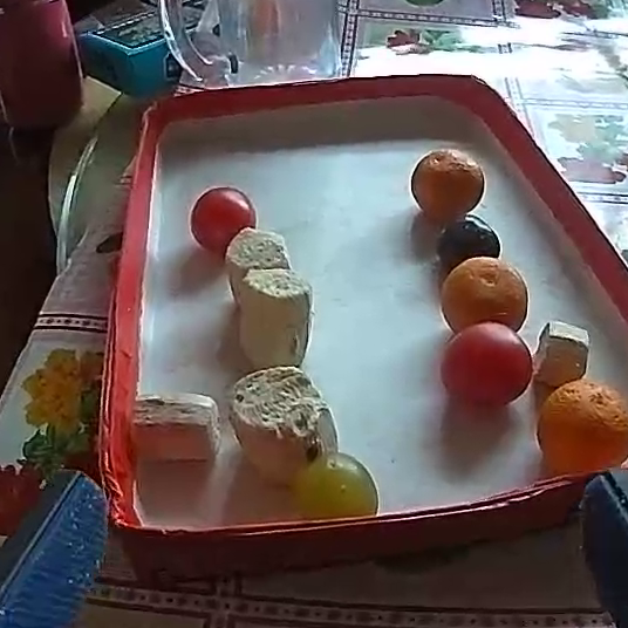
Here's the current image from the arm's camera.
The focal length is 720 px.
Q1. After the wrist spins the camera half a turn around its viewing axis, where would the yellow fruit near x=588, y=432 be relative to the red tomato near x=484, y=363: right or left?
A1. left

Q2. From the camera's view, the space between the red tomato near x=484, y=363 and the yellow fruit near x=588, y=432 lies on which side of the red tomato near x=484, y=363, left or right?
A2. right

